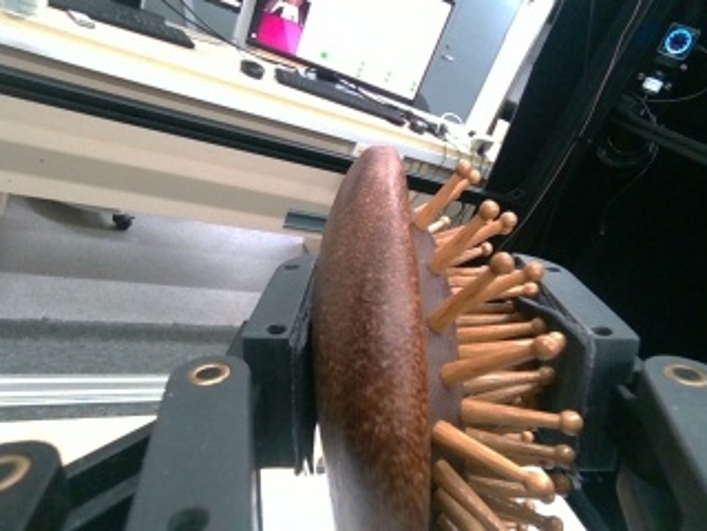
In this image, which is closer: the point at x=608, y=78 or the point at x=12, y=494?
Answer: Going with the point at x=12, y=494.
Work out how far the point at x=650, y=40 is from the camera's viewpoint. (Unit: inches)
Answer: Its depth is about 44.7 inches.
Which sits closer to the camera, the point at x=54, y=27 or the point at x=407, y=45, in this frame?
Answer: The nearer one is the point at x=54, y=27.
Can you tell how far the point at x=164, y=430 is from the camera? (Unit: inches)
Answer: Close to 2.4 inches.
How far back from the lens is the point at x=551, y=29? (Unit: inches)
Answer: The point at x=551, y=29 sits about 45.6 inches away.
